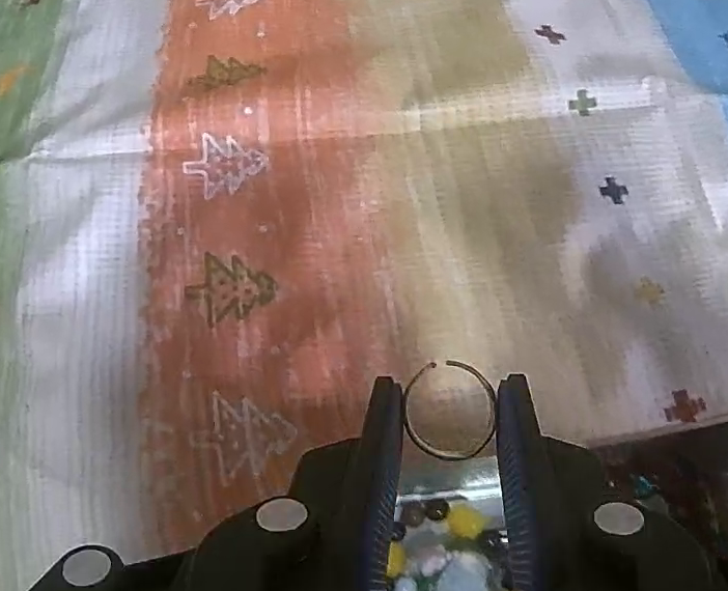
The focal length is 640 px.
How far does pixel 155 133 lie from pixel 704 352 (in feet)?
0.96

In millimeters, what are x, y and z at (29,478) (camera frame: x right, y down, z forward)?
(-143, 78, 236)

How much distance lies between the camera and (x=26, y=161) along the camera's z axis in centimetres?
30.3

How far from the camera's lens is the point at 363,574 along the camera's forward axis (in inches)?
2.92

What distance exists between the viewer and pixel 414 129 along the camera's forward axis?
31.8 centimetres

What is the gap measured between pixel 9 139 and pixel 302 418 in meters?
0.23

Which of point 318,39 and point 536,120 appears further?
point 318,39

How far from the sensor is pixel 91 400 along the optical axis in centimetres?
25.3

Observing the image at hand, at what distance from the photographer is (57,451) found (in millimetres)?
242

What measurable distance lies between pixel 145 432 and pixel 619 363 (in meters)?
0.21

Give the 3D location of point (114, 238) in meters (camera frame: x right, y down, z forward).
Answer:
(-0.120, -0.025, 0.288)

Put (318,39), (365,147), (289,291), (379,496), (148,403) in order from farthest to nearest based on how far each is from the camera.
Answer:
1. (318,39)
2. (365,147)
3. (289,291)
4. (148,403)
5. (379,496)

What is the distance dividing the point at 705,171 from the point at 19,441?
36.5 centimetres

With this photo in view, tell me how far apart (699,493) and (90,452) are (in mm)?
230

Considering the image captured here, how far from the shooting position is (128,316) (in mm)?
272

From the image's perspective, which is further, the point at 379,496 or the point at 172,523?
the point at 172,523

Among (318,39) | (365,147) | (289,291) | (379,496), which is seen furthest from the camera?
(318,39)

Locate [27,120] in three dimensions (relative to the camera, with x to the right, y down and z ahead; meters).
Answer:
(-0.195, -0.094, 0.318)

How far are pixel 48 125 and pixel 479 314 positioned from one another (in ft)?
0.83

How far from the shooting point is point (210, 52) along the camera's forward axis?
0.34m

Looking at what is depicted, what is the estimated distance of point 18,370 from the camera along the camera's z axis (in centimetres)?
25.9

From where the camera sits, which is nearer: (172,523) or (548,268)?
(172,523)

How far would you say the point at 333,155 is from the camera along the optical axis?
312 millimetres
